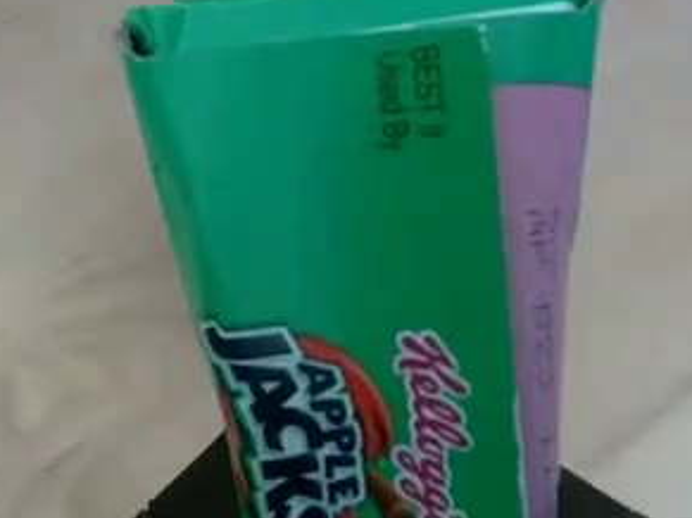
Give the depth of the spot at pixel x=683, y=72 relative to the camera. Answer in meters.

about 0.203 m

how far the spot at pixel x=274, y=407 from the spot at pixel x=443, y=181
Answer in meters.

about 0.022 m

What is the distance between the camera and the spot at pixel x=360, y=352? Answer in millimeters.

about 61 mm

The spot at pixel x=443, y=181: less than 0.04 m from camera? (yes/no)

no

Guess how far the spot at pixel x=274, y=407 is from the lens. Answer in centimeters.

about 6.2 cm

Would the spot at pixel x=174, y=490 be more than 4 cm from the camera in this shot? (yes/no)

yes

